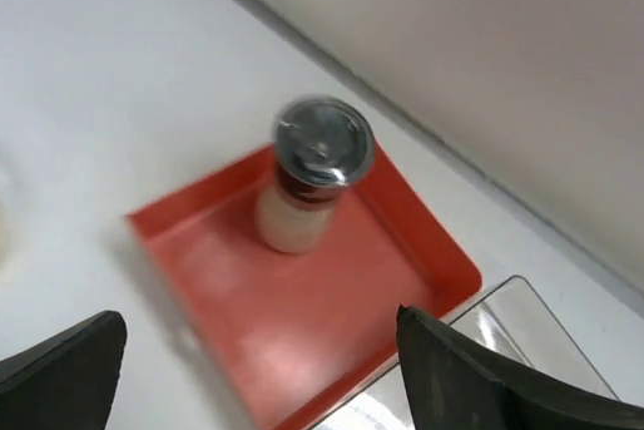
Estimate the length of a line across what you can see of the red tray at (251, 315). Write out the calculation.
Physical size: about 19.5 cm
Edge pixels: (198, 336), (416, 195)
Size in pixels = sqrt((416 - 198)^2 + (336 - 195)^2) = 260 px
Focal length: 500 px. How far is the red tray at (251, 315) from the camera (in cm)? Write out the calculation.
Depth = focal length * physical size / size in pixels = 500 * 19.5 / 260 = 37.5 cm
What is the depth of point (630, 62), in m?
0.319
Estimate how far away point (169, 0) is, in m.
0.474
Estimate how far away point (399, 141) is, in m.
0.463
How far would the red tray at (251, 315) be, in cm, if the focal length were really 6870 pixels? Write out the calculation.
Depth = focal length * physical size / size in pixels = 6870 * 19.5 / 260 = 515.2 cm
